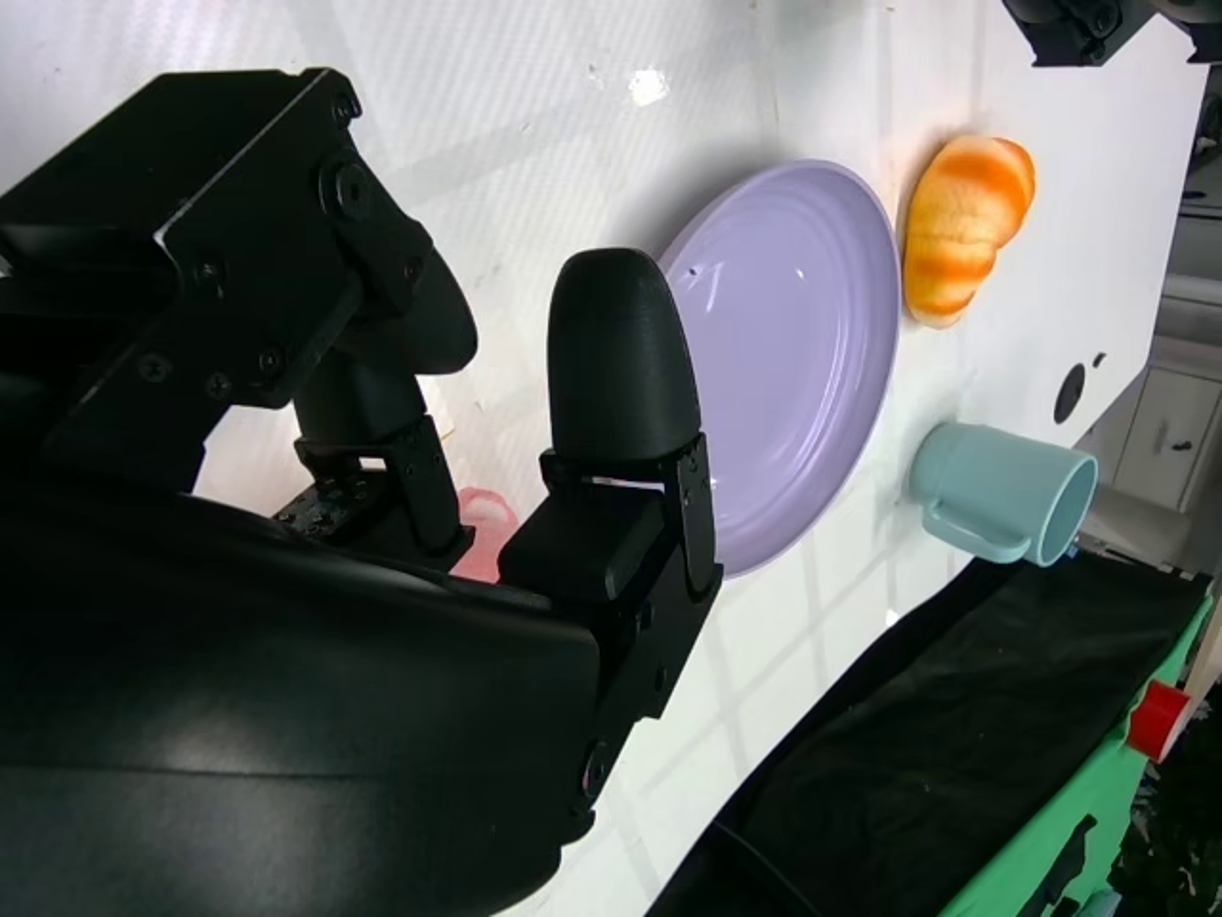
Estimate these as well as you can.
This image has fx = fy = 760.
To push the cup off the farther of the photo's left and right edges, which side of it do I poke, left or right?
Right
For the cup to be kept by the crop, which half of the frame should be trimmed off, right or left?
Left
